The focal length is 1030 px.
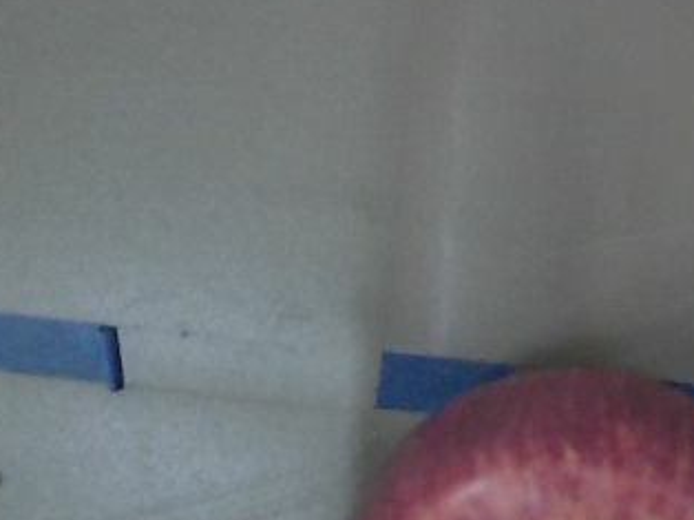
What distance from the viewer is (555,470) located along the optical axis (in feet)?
0.374

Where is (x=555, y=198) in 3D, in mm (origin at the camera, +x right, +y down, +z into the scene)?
(35, -10, 169)

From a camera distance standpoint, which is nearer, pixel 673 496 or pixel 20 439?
pixel 673 496

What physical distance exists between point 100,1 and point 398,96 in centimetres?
5.3

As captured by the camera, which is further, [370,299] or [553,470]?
[370,299]

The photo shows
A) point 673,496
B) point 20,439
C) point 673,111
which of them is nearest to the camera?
point 673,496

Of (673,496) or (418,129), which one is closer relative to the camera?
(673,496)

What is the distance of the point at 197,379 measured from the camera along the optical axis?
0.182 meters

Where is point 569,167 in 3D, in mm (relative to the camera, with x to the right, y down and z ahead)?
(37, -16, 169)

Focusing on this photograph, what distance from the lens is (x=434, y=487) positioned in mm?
119

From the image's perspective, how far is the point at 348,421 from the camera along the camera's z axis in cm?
17.7

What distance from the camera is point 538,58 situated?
0.553ft

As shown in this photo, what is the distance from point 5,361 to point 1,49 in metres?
0.053

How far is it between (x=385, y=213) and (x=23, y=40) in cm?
6.8

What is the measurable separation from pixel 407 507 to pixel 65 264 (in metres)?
0.089

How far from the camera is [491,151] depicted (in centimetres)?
17.1

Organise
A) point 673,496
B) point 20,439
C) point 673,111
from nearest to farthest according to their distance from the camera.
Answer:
point 673,496 → point 673,111 → point 20,439

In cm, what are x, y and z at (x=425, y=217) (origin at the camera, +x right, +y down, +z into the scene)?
(1.3, -0.7, 17.3)

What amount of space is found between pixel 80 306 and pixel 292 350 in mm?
37

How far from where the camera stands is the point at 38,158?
184 millimetres

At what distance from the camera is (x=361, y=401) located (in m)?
0.177

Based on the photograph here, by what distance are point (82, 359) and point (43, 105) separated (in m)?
0.044

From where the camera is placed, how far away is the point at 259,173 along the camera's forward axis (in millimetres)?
178
